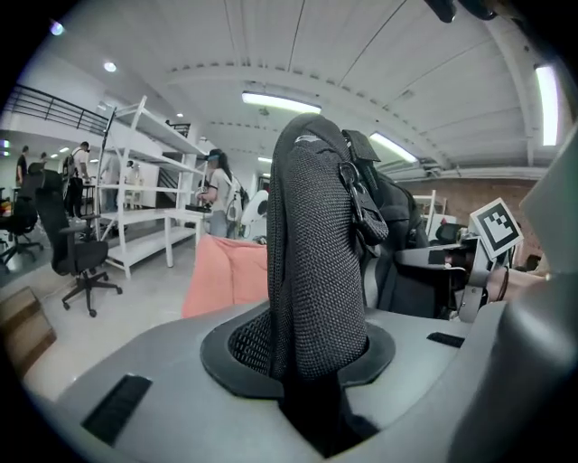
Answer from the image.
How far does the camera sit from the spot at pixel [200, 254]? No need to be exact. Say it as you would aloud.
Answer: thirty-nine centimetres
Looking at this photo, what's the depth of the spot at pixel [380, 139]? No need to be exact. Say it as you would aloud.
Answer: one hundred eighty-two centimetres
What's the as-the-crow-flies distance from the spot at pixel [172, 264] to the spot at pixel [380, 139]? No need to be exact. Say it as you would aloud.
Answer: three hundred sixty-eight centimetres
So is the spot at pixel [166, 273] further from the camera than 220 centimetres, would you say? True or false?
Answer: false
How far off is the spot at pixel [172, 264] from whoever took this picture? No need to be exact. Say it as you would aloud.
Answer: one hundred forty-one centimetres
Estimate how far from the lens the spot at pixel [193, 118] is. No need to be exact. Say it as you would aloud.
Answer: two hundred fourteen centimetres
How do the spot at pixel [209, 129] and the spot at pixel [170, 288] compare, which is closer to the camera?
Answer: the spot at pixel [170, 288]
